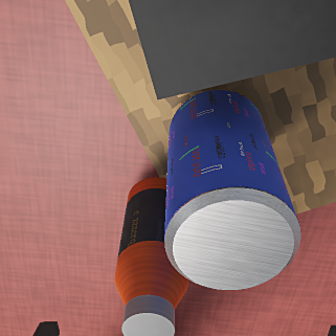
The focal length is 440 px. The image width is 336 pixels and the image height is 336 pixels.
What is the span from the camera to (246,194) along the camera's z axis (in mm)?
195

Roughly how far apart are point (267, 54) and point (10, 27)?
164 millimetres

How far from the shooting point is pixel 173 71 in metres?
0.215

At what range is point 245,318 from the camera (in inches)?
16.55

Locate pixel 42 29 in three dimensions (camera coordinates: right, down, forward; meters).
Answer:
(-0.079, -0.086, 0.279)

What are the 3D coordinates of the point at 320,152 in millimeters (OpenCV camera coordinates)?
(111, -11, 320)

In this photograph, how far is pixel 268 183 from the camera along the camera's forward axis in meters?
0.205

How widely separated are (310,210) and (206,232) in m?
0.173

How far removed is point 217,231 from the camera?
0.204 metres

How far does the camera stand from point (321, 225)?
0.357 metres

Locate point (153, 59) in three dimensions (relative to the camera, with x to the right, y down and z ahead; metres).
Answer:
(-0.007, -0.052, 0.212)

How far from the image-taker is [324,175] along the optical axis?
0.330 meters

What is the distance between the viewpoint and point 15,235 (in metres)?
0.370

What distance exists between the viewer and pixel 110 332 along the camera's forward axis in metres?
0.437
